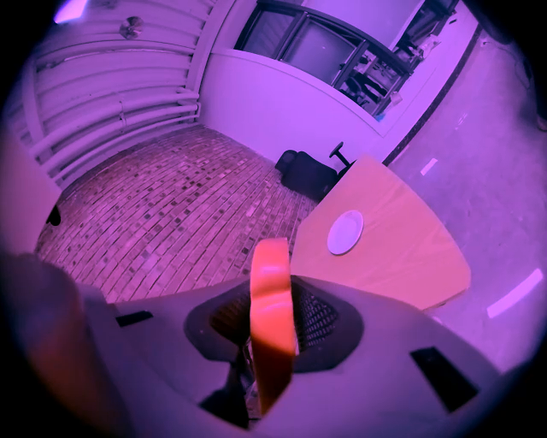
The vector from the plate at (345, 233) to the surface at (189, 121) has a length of 2.458 metres.
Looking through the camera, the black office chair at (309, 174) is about 1.440 metres away.
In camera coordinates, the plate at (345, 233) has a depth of 0.382 metres.
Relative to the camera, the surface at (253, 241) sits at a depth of 0.881 metres.
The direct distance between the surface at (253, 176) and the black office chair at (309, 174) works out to 0.651 metres.
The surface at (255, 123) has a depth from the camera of 1.472 metres.
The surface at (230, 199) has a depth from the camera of 1.009 metres.
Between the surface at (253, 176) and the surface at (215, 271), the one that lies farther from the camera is the surface at (253, 176).
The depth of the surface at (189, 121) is 1.518 metres.
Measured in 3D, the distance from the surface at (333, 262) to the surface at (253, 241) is 0.610 metres.
